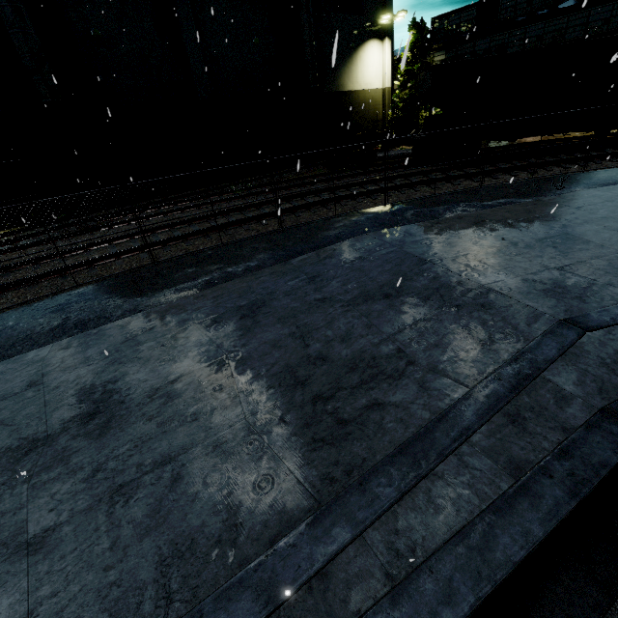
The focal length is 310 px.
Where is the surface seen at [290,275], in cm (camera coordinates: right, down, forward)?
(-40, -70, 650)

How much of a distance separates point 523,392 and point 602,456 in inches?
30.6

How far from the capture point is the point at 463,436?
285 centimetres

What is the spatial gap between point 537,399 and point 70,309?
850cm

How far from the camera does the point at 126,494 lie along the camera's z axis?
2.80 m

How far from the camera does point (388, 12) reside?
25.6 meters

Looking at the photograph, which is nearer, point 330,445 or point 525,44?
point 330,445

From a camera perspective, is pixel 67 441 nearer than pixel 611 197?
Yes

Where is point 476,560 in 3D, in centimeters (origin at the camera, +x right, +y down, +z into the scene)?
(113, 169, 208)

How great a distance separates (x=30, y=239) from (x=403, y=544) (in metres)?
16.4

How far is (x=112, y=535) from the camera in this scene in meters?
2.52

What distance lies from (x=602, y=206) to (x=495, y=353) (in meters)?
7.24

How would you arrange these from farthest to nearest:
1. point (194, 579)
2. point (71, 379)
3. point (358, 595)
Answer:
point (71, 379)
point (194, 579)
point (358, 595)

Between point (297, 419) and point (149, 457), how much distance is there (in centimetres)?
154

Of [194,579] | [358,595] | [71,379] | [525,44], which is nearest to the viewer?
[358,595]

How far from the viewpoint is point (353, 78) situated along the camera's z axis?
2811 centimetres

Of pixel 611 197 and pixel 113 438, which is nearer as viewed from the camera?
pixel 113 438

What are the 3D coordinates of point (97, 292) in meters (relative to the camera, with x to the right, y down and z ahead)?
(-5.15, -0.41, 7.50)

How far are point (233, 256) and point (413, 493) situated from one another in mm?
7292

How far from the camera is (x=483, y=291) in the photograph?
5020 millimetres

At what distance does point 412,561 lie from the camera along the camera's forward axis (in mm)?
2139

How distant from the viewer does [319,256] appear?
724 centimetres

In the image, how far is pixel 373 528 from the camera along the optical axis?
2338 mm
